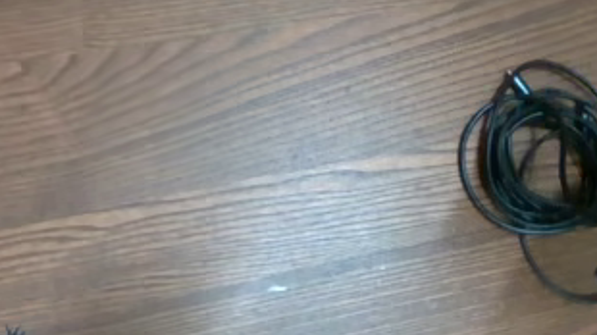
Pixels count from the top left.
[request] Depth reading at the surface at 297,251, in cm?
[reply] 46.6 centimetres.
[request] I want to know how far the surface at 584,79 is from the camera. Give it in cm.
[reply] 52.7 centimetres.
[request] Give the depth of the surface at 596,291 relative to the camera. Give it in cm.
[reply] 48.8 centimetres.
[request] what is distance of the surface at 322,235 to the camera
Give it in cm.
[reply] 47.1 centimetres.
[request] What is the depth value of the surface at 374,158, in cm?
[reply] 49.0 centimetres.
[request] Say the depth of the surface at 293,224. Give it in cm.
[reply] 47.0 centimetres.
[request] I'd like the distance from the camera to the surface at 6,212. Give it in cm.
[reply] 44.8 centimetres.
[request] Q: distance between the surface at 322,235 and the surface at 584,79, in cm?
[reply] 26.8 centimetres.
